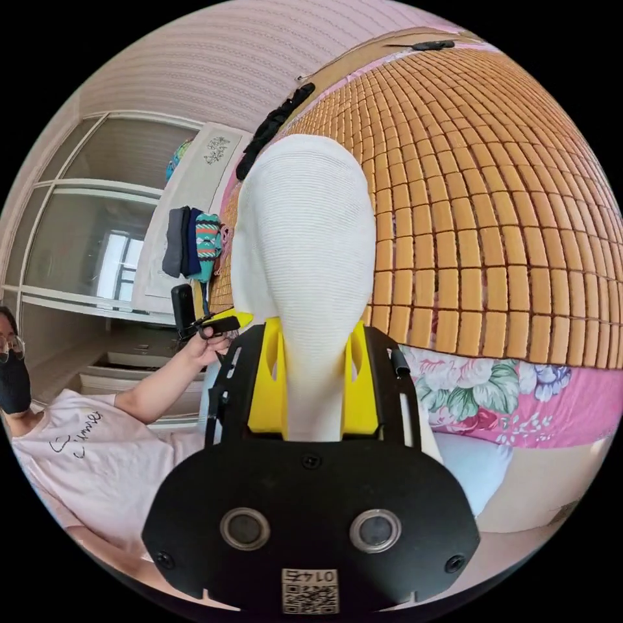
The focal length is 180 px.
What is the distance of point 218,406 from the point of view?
63 mm

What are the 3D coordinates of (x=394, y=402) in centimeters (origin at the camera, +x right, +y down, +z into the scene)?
(3.5, 3.5, 6.5)

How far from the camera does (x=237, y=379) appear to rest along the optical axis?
7.5 cm

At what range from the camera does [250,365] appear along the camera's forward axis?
0.267ft

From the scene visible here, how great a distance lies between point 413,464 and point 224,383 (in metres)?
0.08

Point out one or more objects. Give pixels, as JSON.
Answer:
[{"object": "woven mat", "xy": [493, 214]}]

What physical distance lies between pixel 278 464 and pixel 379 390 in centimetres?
4.9

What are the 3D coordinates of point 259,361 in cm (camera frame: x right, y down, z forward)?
(-2.4, 2.1, 8.4)

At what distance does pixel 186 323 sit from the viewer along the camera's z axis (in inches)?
12.61

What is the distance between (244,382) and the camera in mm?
73

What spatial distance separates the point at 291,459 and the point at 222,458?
2.1cm

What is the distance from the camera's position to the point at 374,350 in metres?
0.09

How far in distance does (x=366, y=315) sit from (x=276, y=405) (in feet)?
0.74

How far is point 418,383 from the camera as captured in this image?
203 mm

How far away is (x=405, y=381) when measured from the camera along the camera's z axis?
7.3 centimetres
